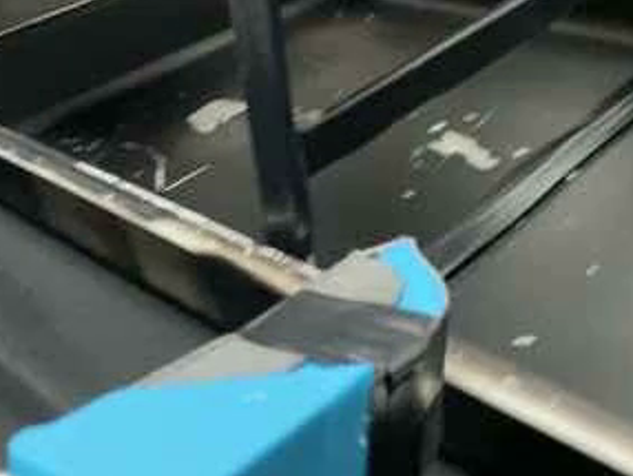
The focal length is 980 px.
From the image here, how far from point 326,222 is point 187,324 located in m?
0.067

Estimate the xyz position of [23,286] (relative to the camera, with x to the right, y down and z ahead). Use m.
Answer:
(-0.097, 0.016, 0.324)

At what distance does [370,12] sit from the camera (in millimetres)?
504

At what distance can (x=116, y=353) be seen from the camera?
290 mm

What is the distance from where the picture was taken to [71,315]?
30.9cm

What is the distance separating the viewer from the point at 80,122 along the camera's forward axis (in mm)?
431

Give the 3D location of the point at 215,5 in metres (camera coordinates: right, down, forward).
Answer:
(-0.050, -0.116, 0.485)

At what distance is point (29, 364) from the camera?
0.270 m

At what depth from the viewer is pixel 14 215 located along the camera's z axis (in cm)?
36.5

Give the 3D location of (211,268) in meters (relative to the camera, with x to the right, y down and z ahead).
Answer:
(-0.028, 0.008, 0.261)

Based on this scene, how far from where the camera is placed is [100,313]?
30.7 centimetres

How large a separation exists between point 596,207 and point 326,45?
190 mm

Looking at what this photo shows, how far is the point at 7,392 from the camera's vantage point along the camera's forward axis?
27.0cm

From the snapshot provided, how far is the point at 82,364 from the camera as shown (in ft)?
0.932

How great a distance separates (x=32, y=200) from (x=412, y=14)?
236 mm
